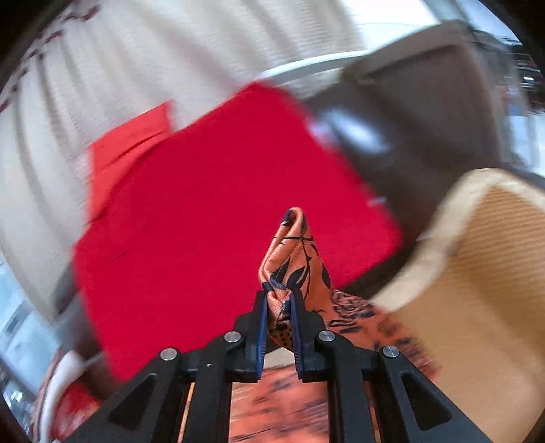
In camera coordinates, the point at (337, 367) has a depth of 2.1 inches.
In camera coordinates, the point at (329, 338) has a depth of 2.7 inches.
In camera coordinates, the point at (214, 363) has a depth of 2.3 inches.
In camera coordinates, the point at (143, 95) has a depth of 20.5 inches.
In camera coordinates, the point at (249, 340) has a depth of 2.9 inches.
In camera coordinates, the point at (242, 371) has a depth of 2.4 inches.
